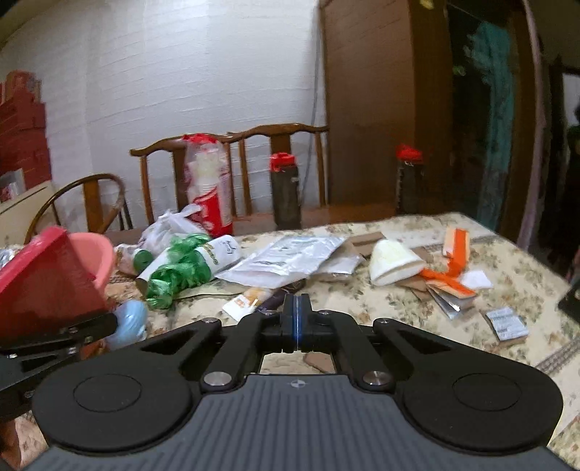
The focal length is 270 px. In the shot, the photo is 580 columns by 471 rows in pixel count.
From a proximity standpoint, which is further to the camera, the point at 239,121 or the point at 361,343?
the point at 239,121

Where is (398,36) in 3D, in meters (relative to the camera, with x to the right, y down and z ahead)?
(0.342, -0.679, 0.702)

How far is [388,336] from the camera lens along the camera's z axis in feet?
0.257

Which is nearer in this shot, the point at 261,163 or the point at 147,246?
the point at 147,246

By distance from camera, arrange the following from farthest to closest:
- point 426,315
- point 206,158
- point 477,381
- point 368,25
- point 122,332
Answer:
1. point 368,25
2. point 206,158
3. point 426,315
4. point 122,332
5. point 477,381

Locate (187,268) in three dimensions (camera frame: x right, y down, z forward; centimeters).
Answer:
(-17.4, 5.3, 39.7)

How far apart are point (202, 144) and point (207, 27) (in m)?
1.107

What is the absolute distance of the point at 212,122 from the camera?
133.2 cm

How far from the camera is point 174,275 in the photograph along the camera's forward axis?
0.383m

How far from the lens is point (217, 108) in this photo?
1.309 m

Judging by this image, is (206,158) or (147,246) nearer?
(147,246)

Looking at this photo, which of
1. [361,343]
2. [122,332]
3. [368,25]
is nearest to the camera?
[361,343]

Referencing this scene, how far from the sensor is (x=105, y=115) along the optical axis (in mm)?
1165

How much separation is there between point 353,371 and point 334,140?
1.537m

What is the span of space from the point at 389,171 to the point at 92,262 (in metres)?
0.970

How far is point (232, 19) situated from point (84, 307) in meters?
1.577

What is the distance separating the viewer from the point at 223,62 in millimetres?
1212

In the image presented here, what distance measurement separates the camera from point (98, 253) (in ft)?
1.099

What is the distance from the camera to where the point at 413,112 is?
75.4cm

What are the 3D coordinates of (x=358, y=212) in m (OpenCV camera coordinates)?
(0.158, -0.059, 0.704)

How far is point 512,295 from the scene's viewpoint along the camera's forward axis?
33.2cm

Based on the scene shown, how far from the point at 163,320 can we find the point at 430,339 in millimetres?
378

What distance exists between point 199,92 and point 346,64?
0.781 m
